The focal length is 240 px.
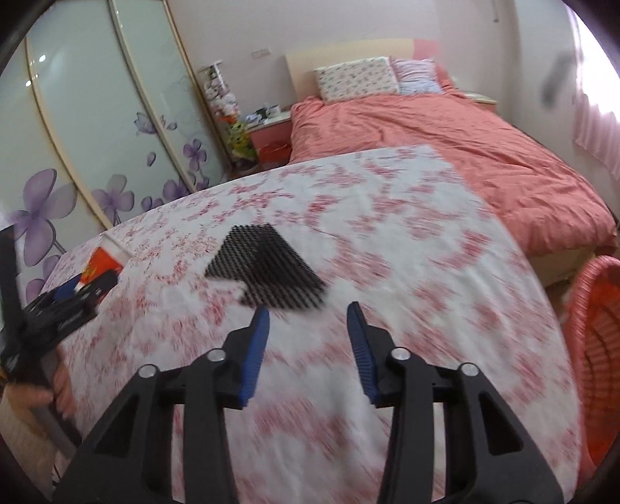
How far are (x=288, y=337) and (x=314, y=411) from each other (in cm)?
6.0

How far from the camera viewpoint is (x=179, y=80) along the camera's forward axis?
55.65 inches

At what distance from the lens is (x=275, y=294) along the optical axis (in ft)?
0.650

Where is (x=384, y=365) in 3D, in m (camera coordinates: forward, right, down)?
(0.074, 0.026, 0.039)

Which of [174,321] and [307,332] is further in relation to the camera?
[174,321]

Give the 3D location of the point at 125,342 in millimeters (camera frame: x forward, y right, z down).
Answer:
(197, -207, 100)

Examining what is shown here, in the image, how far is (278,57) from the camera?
1.584m

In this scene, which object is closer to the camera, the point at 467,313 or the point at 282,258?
the point at 467,313

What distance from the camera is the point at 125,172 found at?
0.999 metres

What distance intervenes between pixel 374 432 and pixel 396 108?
173.4 cm

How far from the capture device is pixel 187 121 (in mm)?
1593

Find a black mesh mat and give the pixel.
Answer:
(264,268)

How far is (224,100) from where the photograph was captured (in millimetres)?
1713

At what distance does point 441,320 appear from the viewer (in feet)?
0.481

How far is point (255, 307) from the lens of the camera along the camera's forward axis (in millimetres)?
195

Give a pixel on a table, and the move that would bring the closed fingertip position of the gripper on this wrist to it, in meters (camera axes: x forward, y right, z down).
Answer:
[446,271], offset (0.043, 0.111, -0.021)

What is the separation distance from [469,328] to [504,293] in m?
0.048

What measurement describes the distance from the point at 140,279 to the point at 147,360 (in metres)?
0.135

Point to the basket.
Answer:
(597, 349)

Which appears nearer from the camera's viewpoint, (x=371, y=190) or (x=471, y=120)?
(x=371, y=190)
